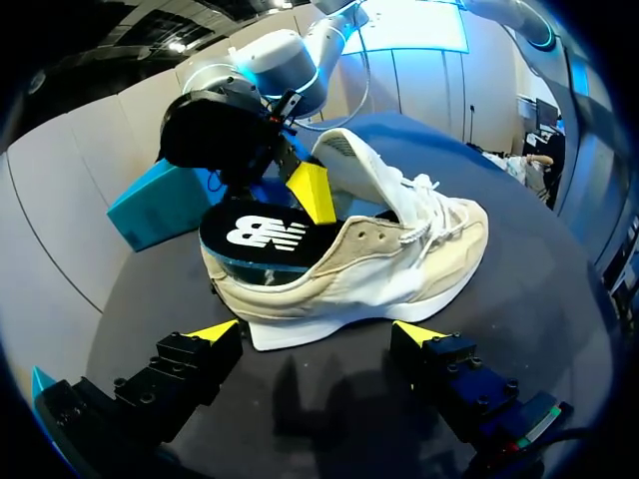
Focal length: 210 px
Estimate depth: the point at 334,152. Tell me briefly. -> Approximately 133mm.
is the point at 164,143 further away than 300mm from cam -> No
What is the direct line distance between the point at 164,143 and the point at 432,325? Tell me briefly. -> Around 282mm.
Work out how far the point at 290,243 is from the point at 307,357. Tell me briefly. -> Straight line: 112mm.
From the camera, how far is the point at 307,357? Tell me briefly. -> Around 175mm.
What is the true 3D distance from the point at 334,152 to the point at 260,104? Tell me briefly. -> Roughly 114mm.
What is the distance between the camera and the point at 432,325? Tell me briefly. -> 167mm from the camera.
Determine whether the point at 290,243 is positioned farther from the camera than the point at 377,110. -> No
